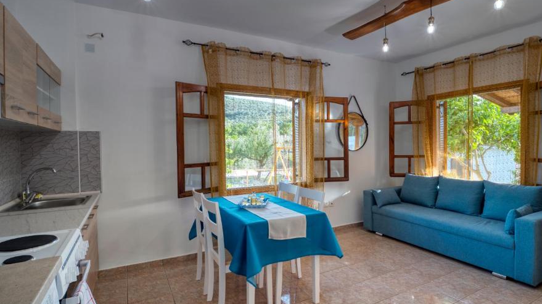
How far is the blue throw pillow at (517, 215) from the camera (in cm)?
285.4
